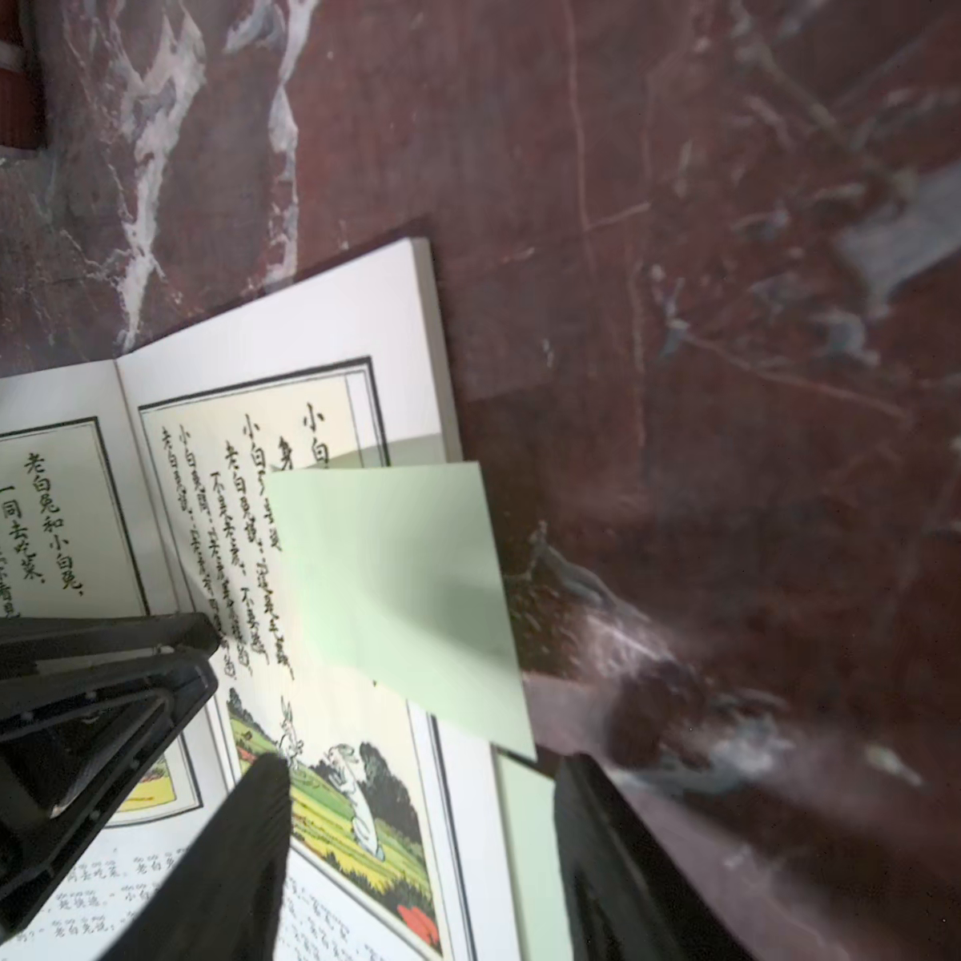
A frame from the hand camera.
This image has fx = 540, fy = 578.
Operator: How far the fingers are from the green sticky note at (387, 538)? Use inches.
Robot: 1.8 inches
Operator: quick check: the book left or right of the tool tip
Robot: Left
Operator: Quick check: fingertips to the book, along the approach axis, how far? Use inches.
Robot: 4.4 inches
